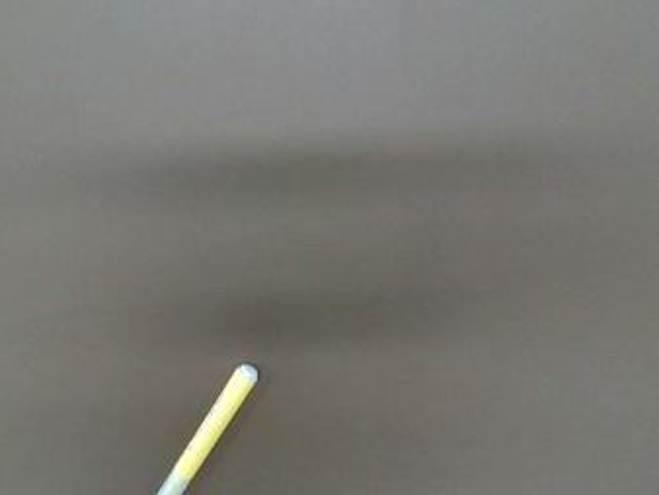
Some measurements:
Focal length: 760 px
Input: Depth comparison between the spot at (x=155, y=373) and the spot at (x=351, y=34): which is farther?
Output: Farther: the spot at (x=155, y=373)
Input: Depth comparison between the spot at (x=394, y=453) and the spot at (x=174, y=96): which is farther?
Output: Farther: the spot at (x=394, y=453)
Input: Quick sanity check: the spot at (x=45, y=404) more than 30 cm out from the camera? Write 1 for yes and 0 for no.
Output: 1
Input: Tell me how far into the scene the spot at (x=346, y=267) sits, measured from the camera.
Output: Somewhere near 49.4 cm.
Input: Let me know whether the spot at (x=16, y=478) is farther from the camera than 100 cm. Write 1 for yes and 0 for no.
Output: 0
Input: Find the distance between the spot at (x=16, y=478) and the spot at (x=394, y=453).
Output: My estimate is 27.9 cm.
Input: Based on this photo, what's the distance between the spot at (x=45, y=404) and the spot at (x=346, y=267)?
Output: The distance is about 23.6 cm.
